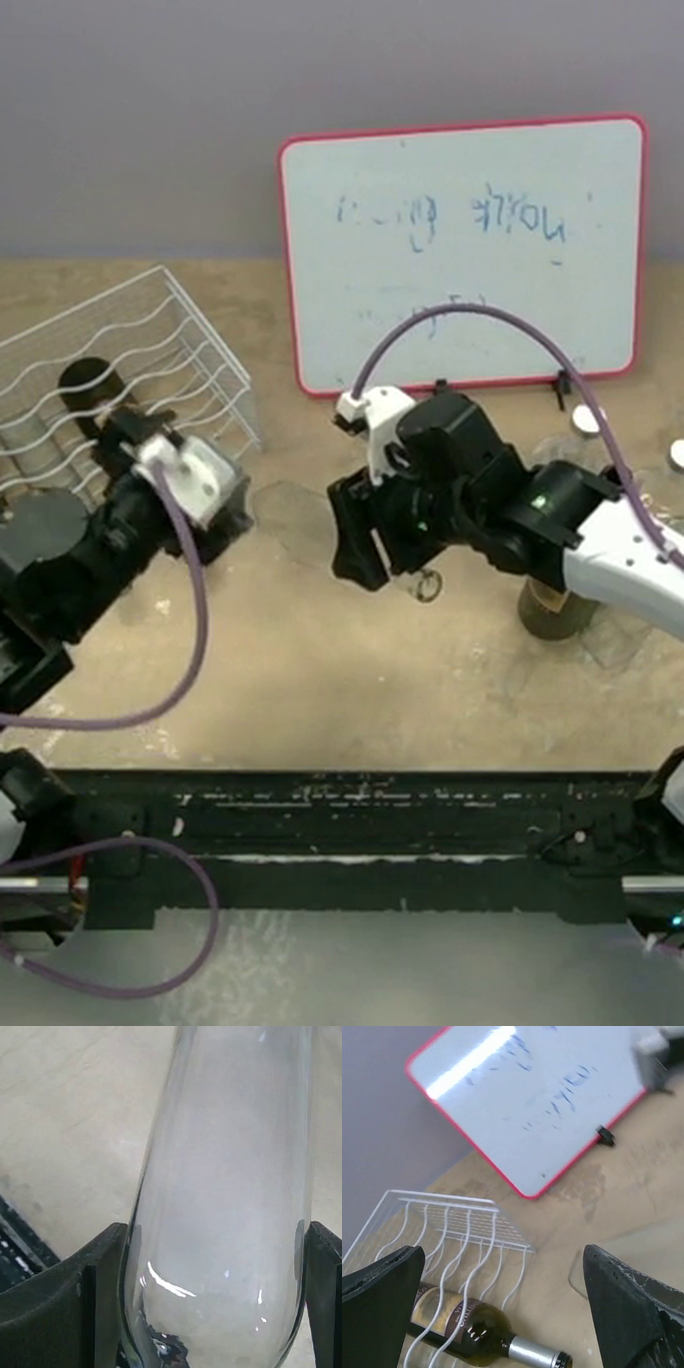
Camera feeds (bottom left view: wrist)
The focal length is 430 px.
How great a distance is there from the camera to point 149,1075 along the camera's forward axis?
1.024 feet

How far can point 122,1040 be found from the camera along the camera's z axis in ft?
1.035

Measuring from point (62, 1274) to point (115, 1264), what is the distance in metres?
0.021

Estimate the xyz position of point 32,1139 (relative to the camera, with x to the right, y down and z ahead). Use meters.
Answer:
(-0.108, -0.046, 0.355)

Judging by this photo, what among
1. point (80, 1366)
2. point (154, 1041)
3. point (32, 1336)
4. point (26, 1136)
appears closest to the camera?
point (32, 1336)

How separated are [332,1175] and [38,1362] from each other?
24.6 cm

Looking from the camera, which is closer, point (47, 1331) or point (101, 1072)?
point (47, 1331)

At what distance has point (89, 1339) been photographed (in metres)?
0.097

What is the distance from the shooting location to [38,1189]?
360mm

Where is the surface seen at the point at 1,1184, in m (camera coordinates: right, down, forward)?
(-0.138, -0.010, 0.372)

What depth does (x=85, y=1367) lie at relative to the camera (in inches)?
3.71

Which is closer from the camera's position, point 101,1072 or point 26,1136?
point 101,1072

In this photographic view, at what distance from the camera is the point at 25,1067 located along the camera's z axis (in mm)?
347

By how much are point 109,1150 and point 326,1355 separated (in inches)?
10.04

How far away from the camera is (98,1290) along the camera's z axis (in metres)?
0.102

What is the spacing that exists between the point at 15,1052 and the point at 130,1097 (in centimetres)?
10.3

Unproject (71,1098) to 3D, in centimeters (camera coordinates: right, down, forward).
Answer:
(-7.5, -7.5, 33.7)

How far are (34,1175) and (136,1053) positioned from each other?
12.8cm

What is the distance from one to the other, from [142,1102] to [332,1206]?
15.3cm

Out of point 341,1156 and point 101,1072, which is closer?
point 341,1156

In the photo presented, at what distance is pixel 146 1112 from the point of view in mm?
317

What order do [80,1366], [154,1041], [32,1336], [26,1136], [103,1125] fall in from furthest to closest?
[26,1136]
[103,1125]
[154,1041]
[80,1366]
[32,1336]

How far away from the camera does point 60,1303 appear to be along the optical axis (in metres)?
0.083
